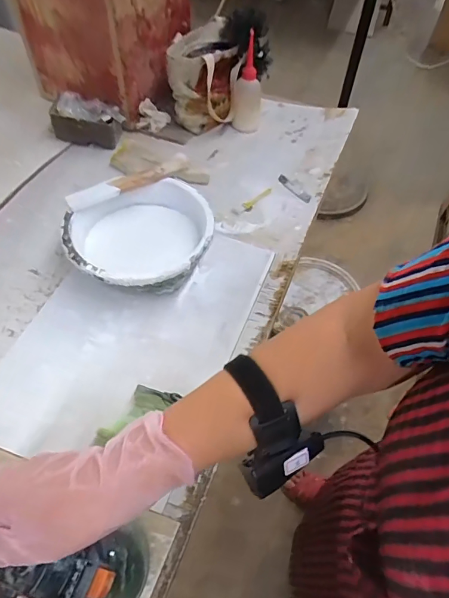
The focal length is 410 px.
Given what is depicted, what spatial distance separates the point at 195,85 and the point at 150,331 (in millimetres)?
550

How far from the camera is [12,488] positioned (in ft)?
0.840

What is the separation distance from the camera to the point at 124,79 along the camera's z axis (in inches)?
33.87

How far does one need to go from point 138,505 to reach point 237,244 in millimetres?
530

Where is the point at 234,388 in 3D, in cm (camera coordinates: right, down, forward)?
(0.8, 6.6, 28.9)

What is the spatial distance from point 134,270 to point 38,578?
0.469 m

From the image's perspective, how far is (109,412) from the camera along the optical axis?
1.781ft

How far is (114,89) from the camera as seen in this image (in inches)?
34.92

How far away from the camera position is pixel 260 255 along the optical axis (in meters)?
0.713

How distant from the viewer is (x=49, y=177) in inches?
32.44

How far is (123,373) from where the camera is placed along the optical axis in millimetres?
581

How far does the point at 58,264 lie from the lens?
2.333ft

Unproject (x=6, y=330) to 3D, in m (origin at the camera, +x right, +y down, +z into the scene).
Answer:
(-0.327, 0.051, 0.629)

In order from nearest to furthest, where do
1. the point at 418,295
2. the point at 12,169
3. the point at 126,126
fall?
the point at 418,295, the point at 12,169, the point at 126,126

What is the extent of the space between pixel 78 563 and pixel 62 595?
20mm

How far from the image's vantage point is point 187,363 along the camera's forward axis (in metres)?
0.589

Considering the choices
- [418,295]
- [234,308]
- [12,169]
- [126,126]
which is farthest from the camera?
[126,126]

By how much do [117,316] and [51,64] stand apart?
622 millimetres

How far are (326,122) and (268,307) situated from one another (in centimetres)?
53.6

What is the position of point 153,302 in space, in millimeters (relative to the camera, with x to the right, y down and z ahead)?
(-108, 8, 640)

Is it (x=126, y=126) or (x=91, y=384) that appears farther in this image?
(x=126, y=126)

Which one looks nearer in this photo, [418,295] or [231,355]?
[418,295]

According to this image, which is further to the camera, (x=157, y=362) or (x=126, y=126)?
(x=126, y=126)
